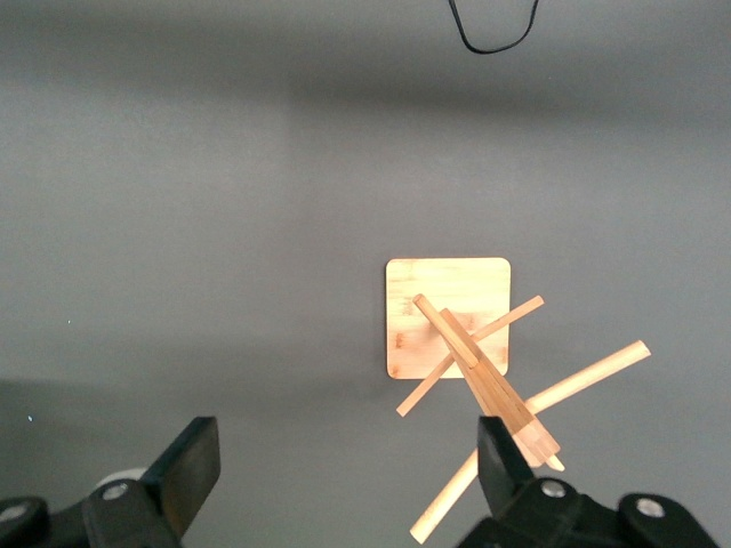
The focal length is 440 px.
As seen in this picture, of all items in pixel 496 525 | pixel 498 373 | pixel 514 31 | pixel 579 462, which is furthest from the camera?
pixel 579 462

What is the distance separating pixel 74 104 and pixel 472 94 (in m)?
0.513

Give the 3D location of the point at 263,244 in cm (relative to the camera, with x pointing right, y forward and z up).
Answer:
(-14.0, 58.4, 4.1)

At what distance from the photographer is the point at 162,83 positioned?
56.4 centimetres

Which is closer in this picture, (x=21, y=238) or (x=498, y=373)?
(x=498, y=373)

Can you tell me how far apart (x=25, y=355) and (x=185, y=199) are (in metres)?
0.314

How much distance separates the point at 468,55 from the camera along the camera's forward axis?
0.557 metres

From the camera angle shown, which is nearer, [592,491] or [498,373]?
[498,373]

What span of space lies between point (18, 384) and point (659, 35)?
96.6cm

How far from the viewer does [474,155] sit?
570 mm

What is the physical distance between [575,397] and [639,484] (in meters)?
0.160

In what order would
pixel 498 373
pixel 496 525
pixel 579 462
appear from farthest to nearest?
pixel 579 462, pixel 498 373, pixel 496 525

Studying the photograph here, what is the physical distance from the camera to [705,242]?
579mm

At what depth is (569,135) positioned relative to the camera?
56.6 cm

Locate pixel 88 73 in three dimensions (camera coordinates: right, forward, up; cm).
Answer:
(-36.1, 56.3, 26.0)

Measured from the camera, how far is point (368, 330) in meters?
0.595

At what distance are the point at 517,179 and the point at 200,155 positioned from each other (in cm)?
41.4

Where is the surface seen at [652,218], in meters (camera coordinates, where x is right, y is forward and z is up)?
(0.373, 0.576, 0.075)

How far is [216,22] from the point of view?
55.5cm

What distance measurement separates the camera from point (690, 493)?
61.6 centimetres

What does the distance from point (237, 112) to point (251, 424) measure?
0.418m

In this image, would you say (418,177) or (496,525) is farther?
(418,177)

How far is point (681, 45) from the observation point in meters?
0.553
